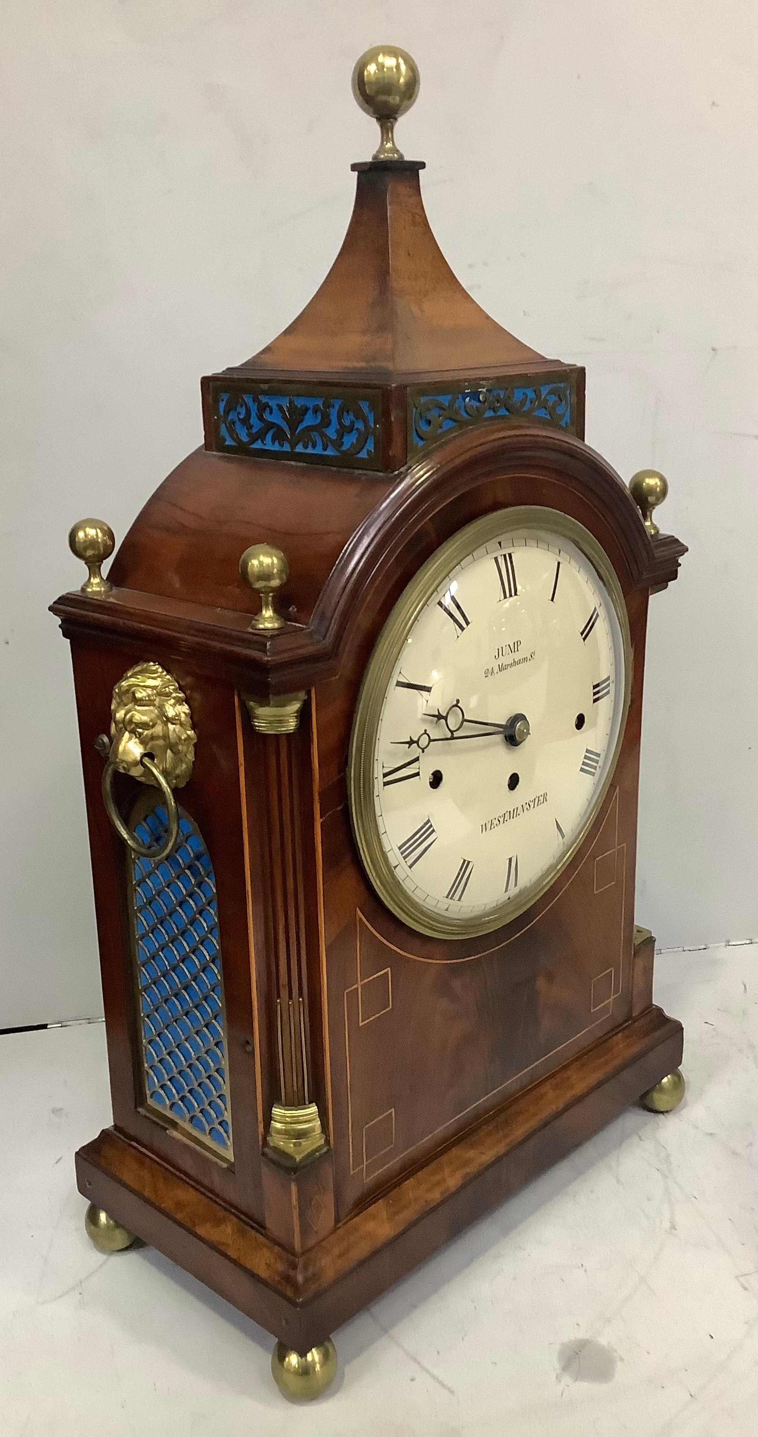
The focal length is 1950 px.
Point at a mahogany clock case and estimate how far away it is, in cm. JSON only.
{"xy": [305, 894], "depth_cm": 82.8}
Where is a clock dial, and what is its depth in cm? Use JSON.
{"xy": [488, 722], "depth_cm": 87.3}
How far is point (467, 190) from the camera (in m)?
1.106
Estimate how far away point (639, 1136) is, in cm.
104.4
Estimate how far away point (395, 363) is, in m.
0.829
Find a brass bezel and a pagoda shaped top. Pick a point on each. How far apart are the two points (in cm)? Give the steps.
Brass bezel: at (377, 698), depth ~ 81.6 cm
Pagoda shaped top: at (384, 333), depth ~ 84.1 cm
Difference across the image ~ 15.7 cm
Depth difference = 84.1 - 81.6 = 2.5 cm
Straight-line distance = sqrt(difference across the image**2 + depth difference**2) = sqrt(15.7**2 + 2.5**2) = 15.9 cm
